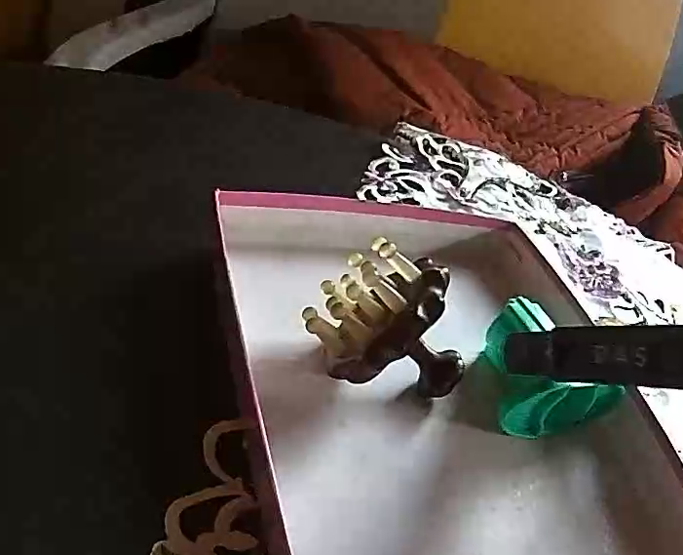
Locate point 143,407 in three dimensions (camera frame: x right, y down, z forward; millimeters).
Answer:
(-78, 49, 223)

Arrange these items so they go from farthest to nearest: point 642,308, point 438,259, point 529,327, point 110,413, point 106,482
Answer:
point 642,308 > point 438,259 > point 529,327 > point 110,413 > point 106,482

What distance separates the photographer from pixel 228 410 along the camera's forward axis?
233 mm

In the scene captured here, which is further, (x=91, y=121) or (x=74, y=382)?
(x=91, y=121)

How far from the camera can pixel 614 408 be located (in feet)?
0.90

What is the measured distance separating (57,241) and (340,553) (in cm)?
21.8

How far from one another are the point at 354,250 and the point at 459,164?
181 millimetres

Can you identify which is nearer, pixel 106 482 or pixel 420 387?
pixel 106 482

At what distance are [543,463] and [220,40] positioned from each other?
35.38 inches

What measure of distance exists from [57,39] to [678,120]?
148.2 cm

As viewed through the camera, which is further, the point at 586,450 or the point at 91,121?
the point at 91,121

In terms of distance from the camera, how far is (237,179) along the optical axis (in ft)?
1.29

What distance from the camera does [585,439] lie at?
0.27 metres

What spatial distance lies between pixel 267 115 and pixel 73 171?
191 millimetres

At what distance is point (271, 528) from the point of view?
17.3 centimetres

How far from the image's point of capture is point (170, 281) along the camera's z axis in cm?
28.9

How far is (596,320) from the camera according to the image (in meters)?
0.39

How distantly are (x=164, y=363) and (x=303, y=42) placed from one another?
2.243ft

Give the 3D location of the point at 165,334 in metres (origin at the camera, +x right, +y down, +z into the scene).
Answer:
(-0.078, 0.024, 0.259)

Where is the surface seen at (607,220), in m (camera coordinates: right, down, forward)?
(0.253, -0.066, 0.538)

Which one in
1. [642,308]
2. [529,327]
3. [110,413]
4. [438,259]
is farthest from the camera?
[642,308]

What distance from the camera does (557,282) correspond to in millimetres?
332

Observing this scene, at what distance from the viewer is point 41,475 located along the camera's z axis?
0.18m
